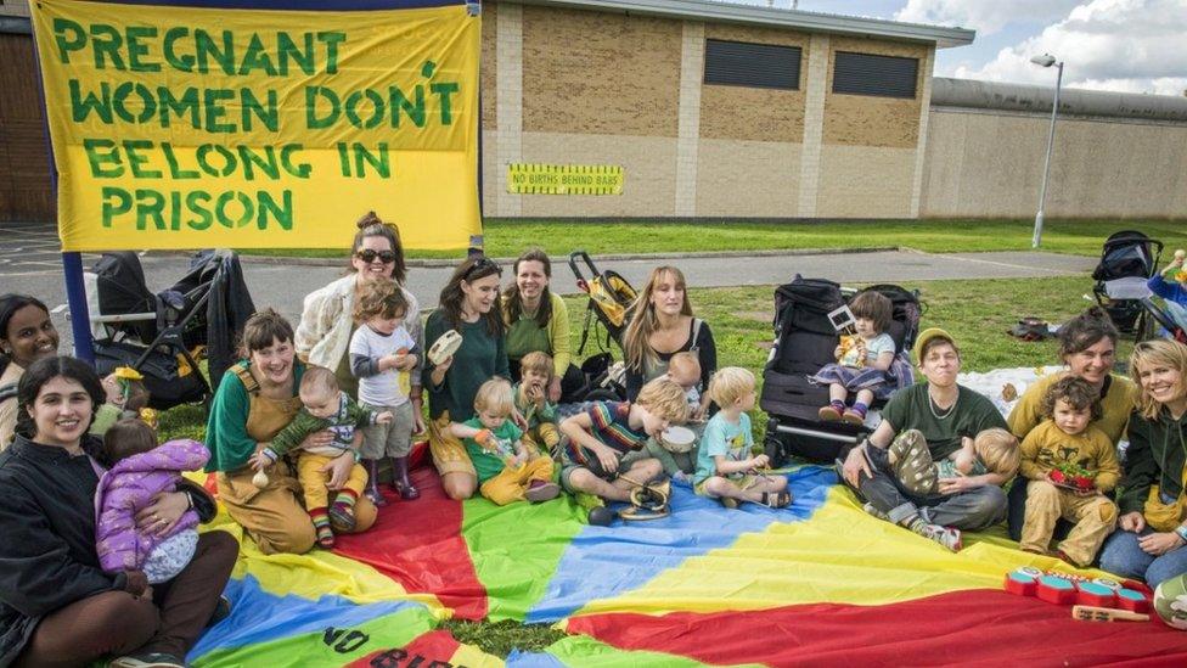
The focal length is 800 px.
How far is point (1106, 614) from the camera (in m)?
3.475
